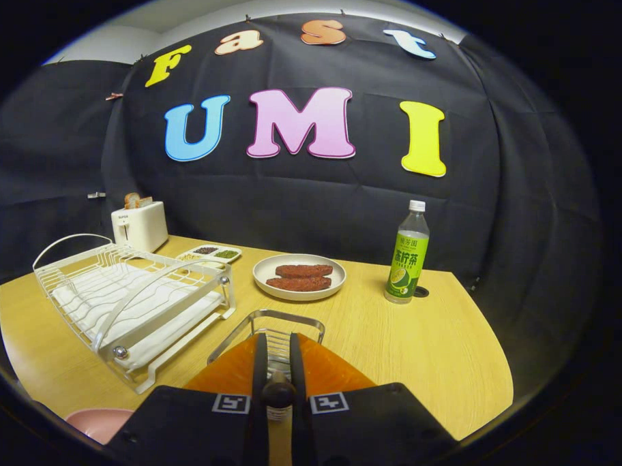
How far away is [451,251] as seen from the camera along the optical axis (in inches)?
25.59

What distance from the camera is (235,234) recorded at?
0.73m

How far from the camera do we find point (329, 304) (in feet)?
1.26

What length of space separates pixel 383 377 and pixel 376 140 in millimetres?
658

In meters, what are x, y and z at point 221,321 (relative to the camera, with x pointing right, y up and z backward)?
(-0.138, -0.160, -0.307)

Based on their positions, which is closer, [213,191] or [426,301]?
[426,301]

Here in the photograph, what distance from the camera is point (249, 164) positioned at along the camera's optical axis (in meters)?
0.66

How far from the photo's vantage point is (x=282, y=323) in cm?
31.6

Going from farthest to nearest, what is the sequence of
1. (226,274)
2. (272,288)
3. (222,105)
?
1. (222,105)
2. (272,288)
3. (226,274)

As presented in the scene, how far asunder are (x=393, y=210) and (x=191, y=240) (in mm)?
665

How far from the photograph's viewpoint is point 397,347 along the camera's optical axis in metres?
0.26

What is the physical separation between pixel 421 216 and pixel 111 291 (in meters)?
0.60

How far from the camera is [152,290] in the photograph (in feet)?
1.10

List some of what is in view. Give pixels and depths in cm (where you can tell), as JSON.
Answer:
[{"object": "green bottle", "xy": [407, 254], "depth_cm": 35.9}, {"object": "white dish rack", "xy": [132, 298]}, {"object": "pink plate", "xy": [100, 422]}, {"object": "small condiment tray", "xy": [211, 253], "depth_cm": 56.5}, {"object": "wire basket", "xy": [279, 322]}, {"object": "spoon", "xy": [279, 396]}]

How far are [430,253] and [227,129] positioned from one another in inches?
32.29

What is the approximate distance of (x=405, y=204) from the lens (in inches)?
24.97

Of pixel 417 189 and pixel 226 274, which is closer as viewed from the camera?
pixel 226 274

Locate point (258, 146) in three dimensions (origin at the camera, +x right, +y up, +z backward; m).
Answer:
(-0.156, 0.319, -0.645)
